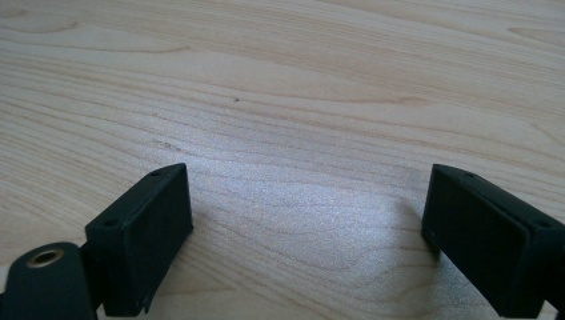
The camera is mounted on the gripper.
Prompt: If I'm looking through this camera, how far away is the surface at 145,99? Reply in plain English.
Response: The range from the camera to the surface at 145,99 is 13.0 cm.

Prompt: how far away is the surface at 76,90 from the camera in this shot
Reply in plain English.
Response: The surface at 76,90 has a depth from the camera of 13.3 cm.

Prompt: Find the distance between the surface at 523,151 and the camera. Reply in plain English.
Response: The surface at 523,151 sits 11.9 cm from the camera.

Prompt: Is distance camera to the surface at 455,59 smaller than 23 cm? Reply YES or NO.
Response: YES

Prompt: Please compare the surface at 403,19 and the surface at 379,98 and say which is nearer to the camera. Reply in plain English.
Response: Checking the surface at 403,19 against the surface at 379,98, the one with less depth is the surface at 379,98.

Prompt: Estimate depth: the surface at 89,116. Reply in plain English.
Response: Measured from the camera, the surface at 89,116 is 12.6 cm away.

